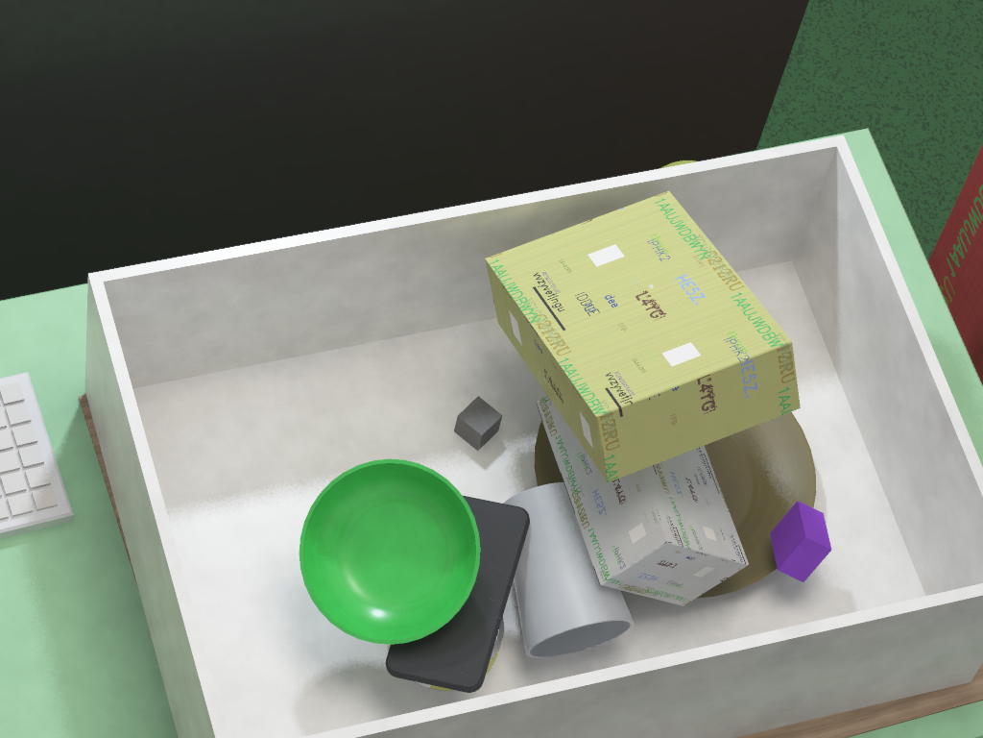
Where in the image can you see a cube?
[477, 423]

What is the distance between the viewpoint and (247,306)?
2.341m

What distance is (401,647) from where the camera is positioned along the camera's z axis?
2241 millimetres

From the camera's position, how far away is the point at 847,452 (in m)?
2.452

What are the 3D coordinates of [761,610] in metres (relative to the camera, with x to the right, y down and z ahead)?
(0.208, 0.186, 2.371)

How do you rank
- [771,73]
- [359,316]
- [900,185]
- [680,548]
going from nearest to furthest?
[680,548], [359,316], [771,73], [900,185]

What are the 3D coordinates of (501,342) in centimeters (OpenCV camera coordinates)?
(0.8, -2.1, 246.3)

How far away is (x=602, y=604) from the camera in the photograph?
2264mm

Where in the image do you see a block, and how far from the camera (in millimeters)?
[801,541], 2321 millimeters

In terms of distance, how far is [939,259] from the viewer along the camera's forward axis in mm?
2879

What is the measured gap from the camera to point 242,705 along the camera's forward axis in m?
2.275

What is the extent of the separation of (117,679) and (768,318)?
549 mm

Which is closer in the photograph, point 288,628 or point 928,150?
point 288,628

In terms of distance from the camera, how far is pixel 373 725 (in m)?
2.099

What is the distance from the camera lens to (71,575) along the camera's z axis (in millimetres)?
2318

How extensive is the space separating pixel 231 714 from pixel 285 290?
32.3cm

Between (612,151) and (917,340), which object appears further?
(612,151)

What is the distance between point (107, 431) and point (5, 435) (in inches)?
3.61

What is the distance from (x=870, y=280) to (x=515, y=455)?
0.307 m
